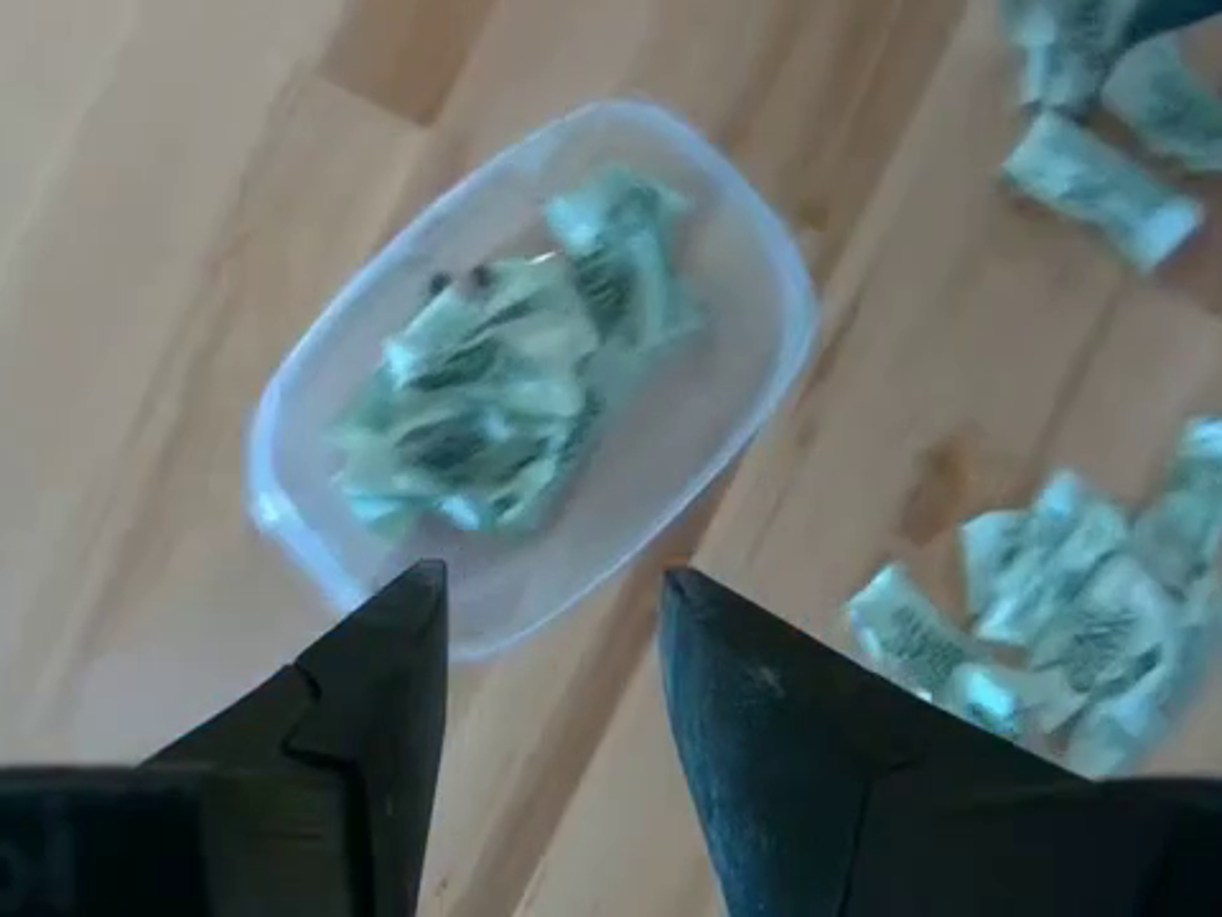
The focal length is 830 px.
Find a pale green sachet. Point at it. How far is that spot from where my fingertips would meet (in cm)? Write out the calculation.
Where the fingertips would meet: at (566, 610), depth ≈ 11.0 cm
Pale green sachet: at (1070, 169), depth ≈ 26.1 cm
Ahead = object depth − fingertip depth = 26.1 − 11.0 = 15.1 cm
Right of the fingertips ≈ 17.6 cm
Down from the fingertips ≈ -11.4 cm
Straight-line distance = √(ahead² + right² + down²) = √(15.1² + 17.6² + (-11.4)²) = 25.8 cm
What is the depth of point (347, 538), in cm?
24.9
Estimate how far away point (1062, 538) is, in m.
0.264
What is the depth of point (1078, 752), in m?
0.272
